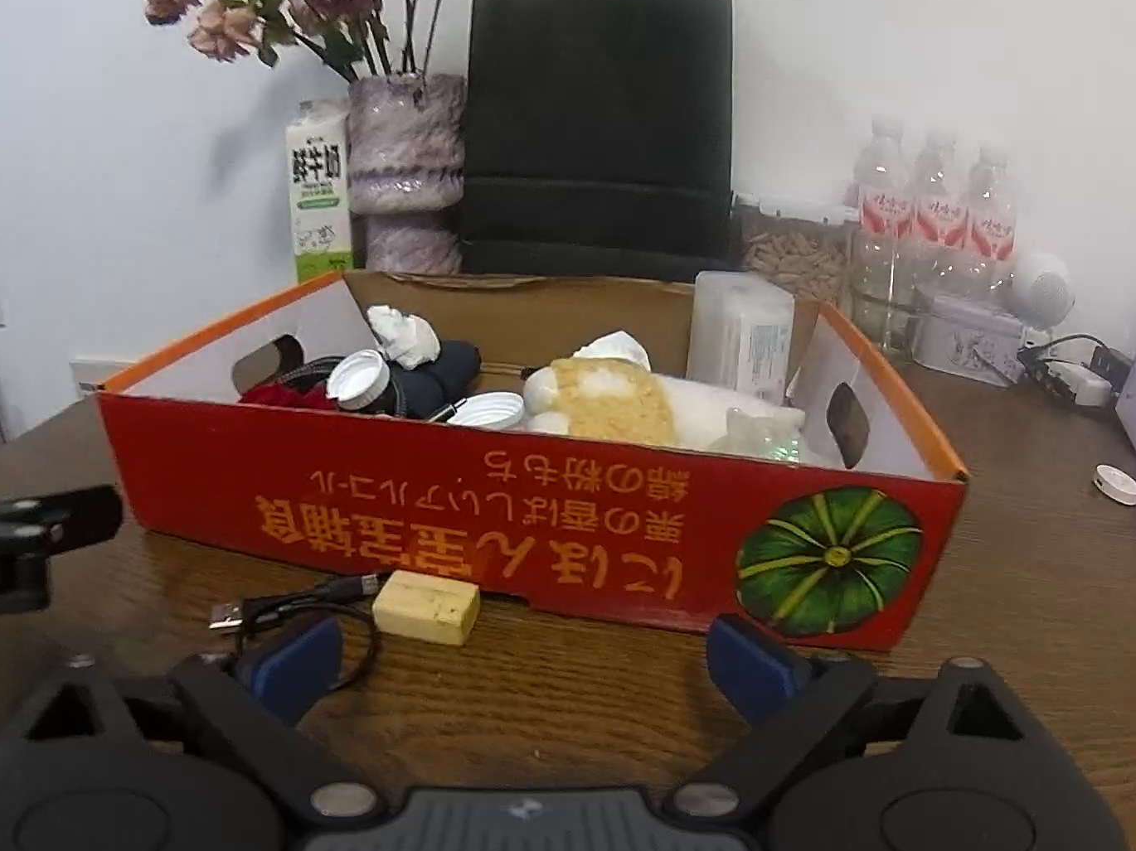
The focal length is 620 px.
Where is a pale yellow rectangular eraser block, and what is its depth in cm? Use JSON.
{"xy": [428, 604], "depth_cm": 20.2}
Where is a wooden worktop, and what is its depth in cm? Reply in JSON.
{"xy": [1025, 579], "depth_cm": 21.8}
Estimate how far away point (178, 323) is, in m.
0.92
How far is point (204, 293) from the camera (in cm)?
86.8
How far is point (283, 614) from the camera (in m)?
0.21
